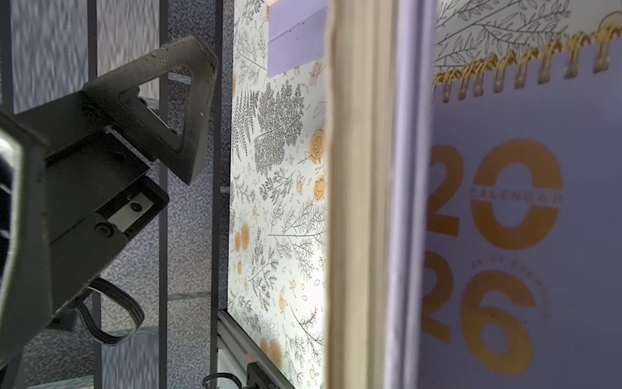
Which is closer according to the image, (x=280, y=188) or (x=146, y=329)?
(x=280, y=188)

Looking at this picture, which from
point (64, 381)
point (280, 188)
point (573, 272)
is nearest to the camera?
point (573, 272)

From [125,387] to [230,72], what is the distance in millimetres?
548

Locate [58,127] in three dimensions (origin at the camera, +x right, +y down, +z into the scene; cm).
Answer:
(-11.6, -2.7, 18.5)

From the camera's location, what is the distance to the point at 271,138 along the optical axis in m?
0.445

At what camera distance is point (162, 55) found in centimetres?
19.1

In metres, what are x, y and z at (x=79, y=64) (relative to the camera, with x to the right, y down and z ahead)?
(-0.340, -0.176, 0.603)

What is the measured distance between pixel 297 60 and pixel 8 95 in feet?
1.459

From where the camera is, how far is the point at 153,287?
62.8cm

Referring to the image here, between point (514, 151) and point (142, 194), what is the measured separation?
191 mm

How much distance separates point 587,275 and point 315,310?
25.6cm

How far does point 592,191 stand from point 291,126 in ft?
1.061

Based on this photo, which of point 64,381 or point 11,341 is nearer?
point 11,341

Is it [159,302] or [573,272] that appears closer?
[573,272]

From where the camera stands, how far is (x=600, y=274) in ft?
0.290

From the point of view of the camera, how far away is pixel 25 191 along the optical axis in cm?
10.8

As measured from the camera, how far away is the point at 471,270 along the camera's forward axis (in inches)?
5.01

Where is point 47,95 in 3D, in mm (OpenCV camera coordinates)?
(-376, -128, 585)

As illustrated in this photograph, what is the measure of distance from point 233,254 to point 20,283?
46.9cm

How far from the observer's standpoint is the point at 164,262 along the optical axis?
24.97 inches

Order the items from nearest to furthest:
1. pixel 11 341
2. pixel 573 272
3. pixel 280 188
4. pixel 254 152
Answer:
1. pixel 573 272
2. pixel 11 341
3. pixel 280 188
4. pixel 254 152

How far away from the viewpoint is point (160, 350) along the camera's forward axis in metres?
0.630

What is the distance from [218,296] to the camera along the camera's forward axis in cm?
66.9
